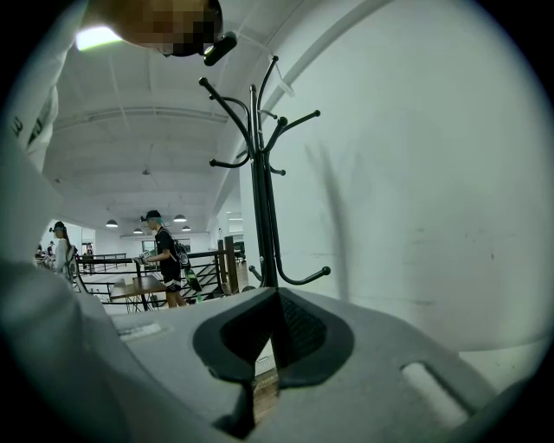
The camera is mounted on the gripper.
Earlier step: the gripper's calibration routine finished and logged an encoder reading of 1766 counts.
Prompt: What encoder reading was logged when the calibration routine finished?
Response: 1766 counts

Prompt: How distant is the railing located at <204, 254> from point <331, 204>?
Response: 2418 mm

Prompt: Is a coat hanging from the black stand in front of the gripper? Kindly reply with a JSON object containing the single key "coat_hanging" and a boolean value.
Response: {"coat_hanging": false}

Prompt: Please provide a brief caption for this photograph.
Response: Gripper facing a black coat stand

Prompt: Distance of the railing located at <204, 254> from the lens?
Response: 2210 mm

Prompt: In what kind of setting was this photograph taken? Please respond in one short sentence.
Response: It was taken in a spacious indoor area with white walls and ceiling lights.

